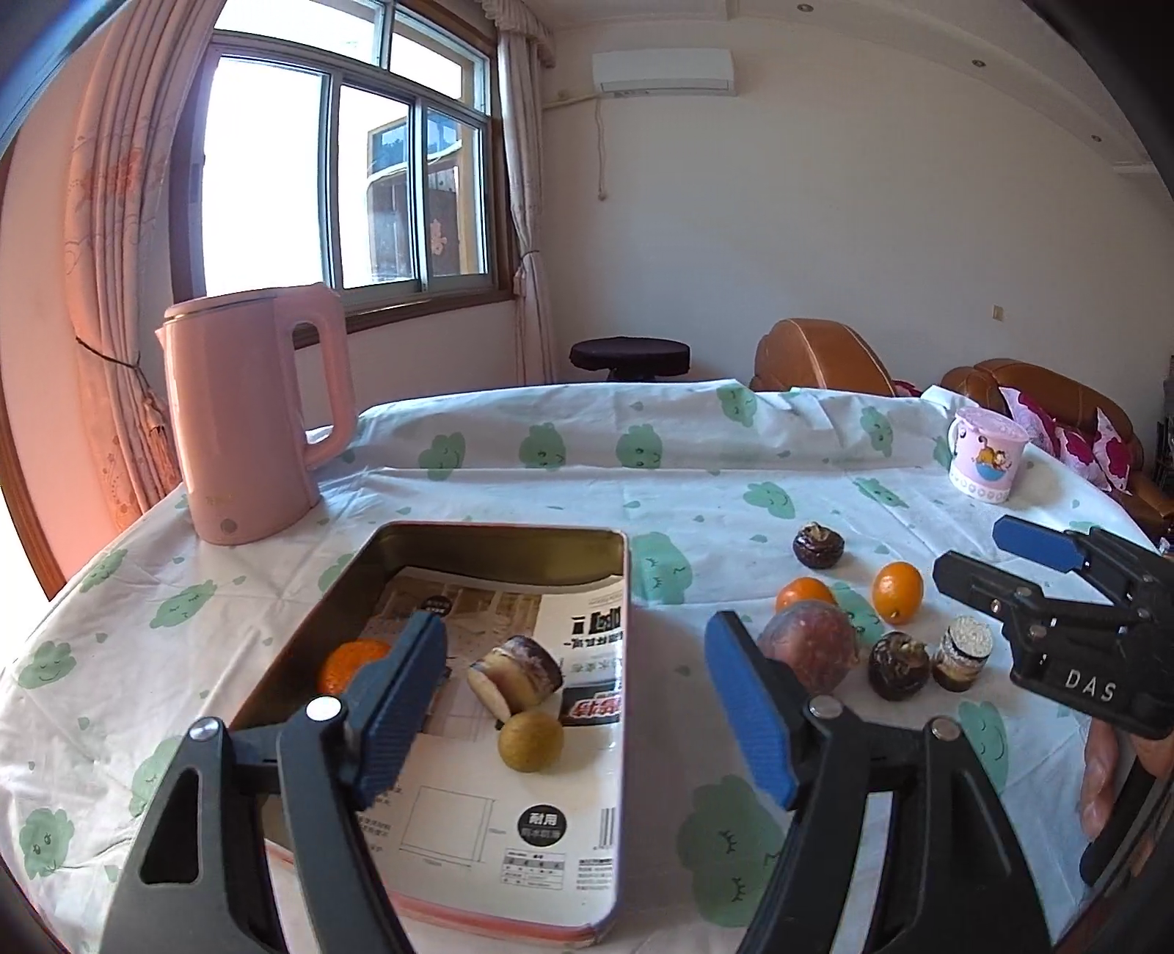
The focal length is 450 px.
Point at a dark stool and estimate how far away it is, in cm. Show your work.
Pixel: (630, 359)
Opposite edges: (569, 359), (690, 359)
Span in pixels = 690 − 569 = 121 px
Real span ≈ 57.5 cm
Depth = focal length × real span / span in pixels = 450 × 57.5 / 121 = 213.8 cm
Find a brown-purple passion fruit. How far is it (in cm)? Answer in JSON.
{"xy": [811, 653], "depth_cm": 16.6}
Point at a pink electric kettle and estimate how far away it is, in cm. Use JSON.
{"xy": [253, 411], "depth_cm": 29.9}
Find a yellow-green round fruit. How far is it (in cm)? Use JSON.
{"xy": [530, 741], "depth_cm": 15.5}
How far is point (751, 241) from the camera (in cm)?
201.3
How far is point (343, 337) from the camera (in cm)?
33.5
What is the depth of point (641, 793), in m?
0.150
